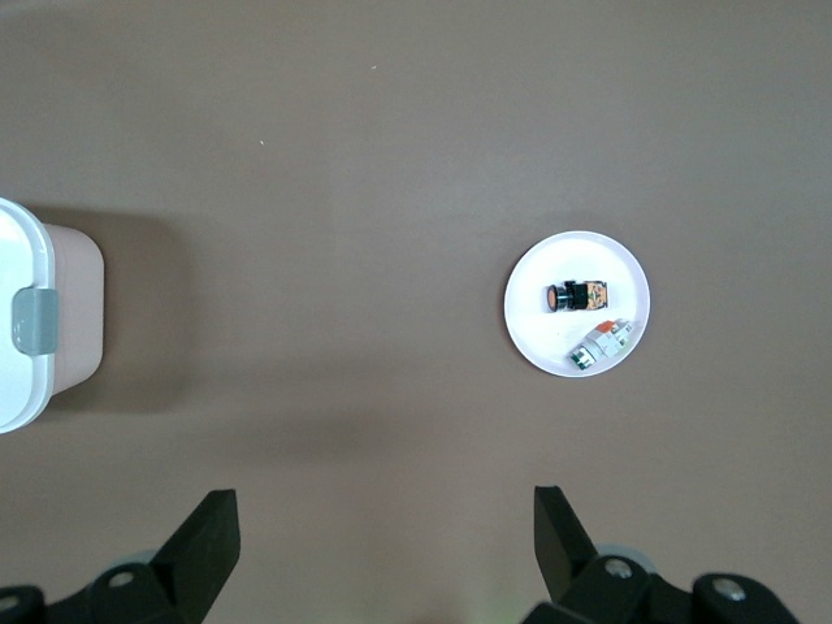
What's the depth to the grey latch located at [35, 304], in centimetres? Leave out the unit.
48.1
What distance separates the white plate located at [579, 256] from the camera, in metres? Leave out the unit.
0.641
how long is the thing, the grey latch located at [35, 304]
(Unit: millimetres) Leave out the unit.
65
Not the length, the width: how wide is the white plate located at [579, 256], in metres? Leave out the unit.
0.186
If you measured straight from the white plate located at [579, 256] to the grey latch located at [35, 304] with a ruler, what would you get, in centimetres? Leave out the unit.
60.0
